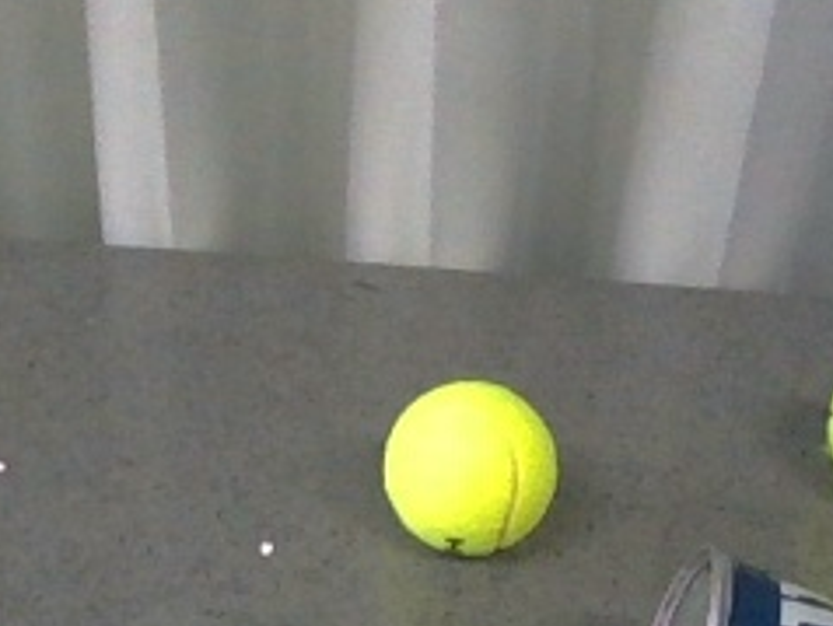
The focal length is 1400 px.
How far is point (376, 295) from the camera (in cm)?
73.3
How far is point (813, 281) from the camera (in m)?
0.757
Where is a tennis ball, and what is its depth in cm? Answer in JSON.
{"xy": [474, 449], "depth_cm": 52.2}
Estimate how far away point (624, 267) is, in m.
0.756
